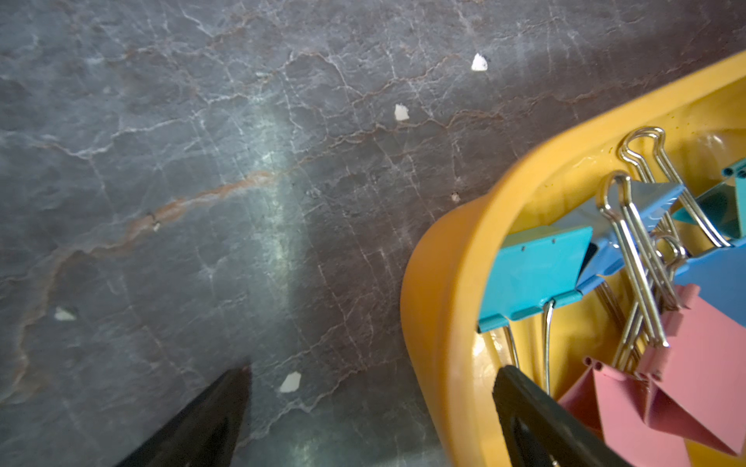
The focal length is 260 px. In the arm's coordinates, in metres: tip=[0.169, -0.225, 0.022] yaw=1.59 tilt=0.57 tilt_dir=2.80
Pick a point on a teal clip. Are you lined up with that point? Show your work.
Teal clip: at (537, 263)
Going straight down, the gripper lands at: (362, 362)
Offset right in the image ≈ 0.063 m
Offset up in the image ≈ 0.038 m
Image right, in the arm's axes = (cos(yaw), sin(yaw)) = (cos(1.59), sin(1.59)) = (-0.019, 1.000)
Image up, in the arm's axes = (-sin(yaw), cos(yaw)) = (-1.000, -0.019)
Move = offset right × image right + offset up × image up = 0.063 × (-0.019, 1.000) + 0.038 × (-1.000, -0.019) = (-0.039, 0.062) m
New position = tip + move = (0.169, -0.225) + (-0.039, 0.062) = (0.130, -0.163) m
Distance to move = √((-0.039)² + 0.062²) = 0.073 m
Lined up (within 0.02 m)? 0.073 ≥ 0.02, so no
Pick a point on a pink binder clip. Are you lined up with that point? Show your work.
Pink binder clip: at (680, 367)
Going straight down, the gripper lands at: (362, 362)
Offset right in the image ≈ 0.114 m
Offset up in the image ≈ 0.002 m
Image right, in the arm's axes = (cos(yaw), sin(yaw)) = (cos(1.59), sin(1.59)) = (-0.019, 1.000)
Image up, in the arm's axes = (-sin(yaw), cos(yaw)) = (-1.000, -0.019)
Move = offset right × image right + offset up × image up = 0.114 × (-0.019, 1.000) + 0.002 × (-1.000, -0.019) = (-0.004, 0.114) m
New position = tip + move = (0.169, -0.225) + (-0.004, 0.114) = (0.165, -0.111) m
Distance to move = √((-0.004)² + 0.114²) = 0.114 m
Lined up (within 0.02 m)? 0.114 ≥ 0.02, so no
